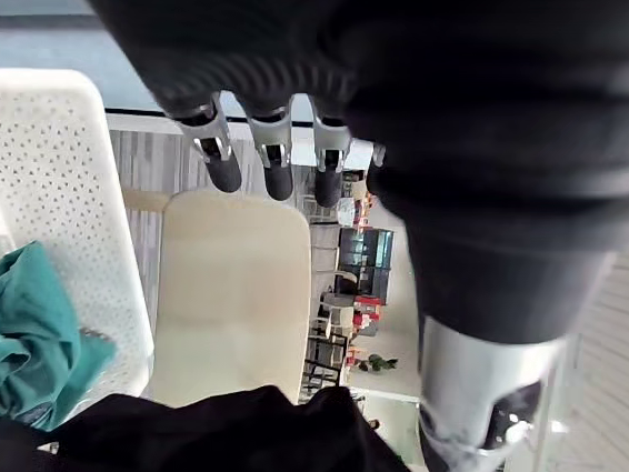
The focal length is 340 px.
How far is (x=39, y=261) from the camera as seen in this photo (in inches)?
14.48

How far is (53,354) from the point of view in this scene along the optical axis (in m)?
0.351

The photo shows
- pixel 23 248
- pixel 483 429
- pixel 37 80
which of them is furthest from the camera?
pixel 23 248

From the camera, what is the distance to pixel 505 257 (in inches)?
2.09

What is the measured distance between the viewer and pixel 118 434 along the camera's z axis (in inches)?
8.42

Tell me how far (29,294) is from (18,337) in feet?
0.142

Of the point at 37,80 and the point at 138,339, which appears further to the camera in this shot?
the point at 138,339

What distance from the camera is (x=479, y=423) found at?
0.238 ft

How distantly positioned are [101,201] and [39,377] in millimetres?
186

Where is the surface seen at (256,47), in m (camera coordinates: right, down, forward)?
(-0.011, -0.035, 0.064)

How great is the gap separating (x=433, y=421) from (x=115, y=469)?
8.30 inches

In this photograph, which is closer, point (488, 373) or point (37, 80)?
point (488, 373)

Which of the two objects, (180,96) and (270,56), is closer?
(270,56)

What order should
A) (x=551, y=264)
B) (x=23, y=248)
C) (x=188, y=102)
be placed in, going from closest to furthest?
1. (x=551, y=264)
2. (x=188, y=102)
3. (x=23, y=248)

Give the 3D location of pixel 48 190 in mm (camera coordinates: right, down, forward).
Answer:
(-263, -44, 345)

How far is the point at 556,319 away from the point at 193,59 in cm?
8.5

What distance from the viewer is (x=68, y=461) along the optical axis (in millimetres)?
201

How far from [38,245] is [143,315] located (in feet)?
0.445

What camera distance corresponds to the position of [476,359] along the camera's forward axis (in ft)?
0.213

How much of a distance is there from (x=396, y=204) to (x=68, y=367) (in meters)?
0.436

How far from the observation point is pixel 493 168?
50 millimetres

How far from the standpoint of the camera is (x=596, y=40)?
37 millimetres

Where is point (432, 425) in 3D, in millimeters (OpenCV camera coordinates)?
(30, 48, 81)
